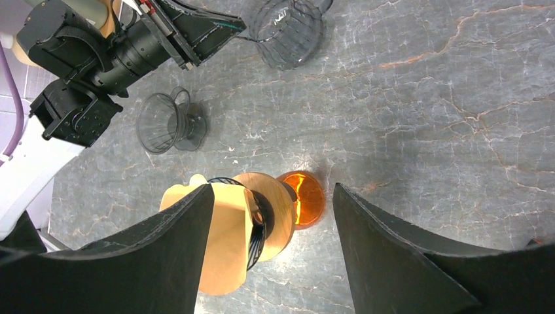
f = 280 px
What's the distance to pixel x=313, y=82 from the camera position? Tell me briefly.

Estimated at 43.4 centimeters.

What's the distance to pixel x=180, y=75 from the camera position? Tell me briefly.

56.5 centimeters.

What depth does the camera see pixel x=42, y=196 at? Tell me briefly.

Roughly 82.1 centimeters from the viewpoint.

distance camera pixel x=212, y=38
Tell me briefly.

Pixel x=212, y=38 sits about 37.7 centimeters away.

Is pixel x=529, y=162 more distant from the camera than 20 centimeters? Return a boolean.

True

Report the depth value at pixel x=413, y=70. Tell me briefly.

Roughly 37.0 centimeters.

